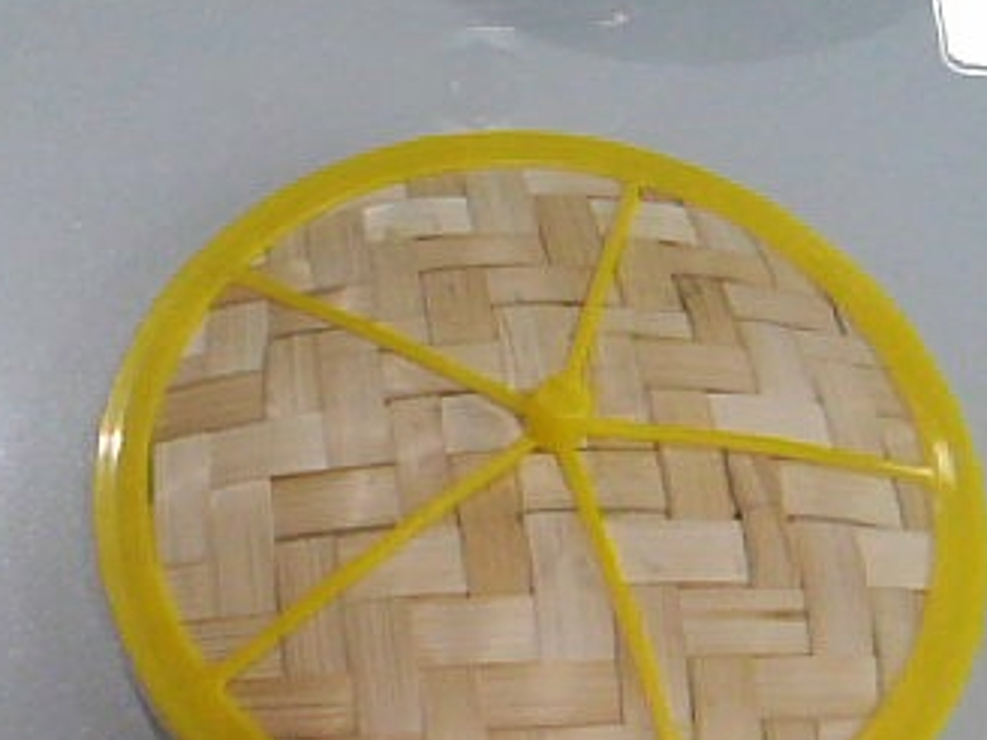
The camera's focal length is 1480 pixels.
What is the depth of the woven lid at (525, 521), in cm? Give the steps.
Actual span ≈ 21.7 cm
Edges: (126, 628), (951, 408)
Span in the image = √((951 - 126)² + (628 - 408)²) = 854 px
Distance = focal length × actual span / span in the image = 1480 × 21.7 / 854 = 37.6 cm
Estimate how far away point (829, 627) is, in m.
0.349
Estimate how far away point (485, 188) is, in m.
0.406
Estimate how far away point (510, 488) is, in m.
0.347
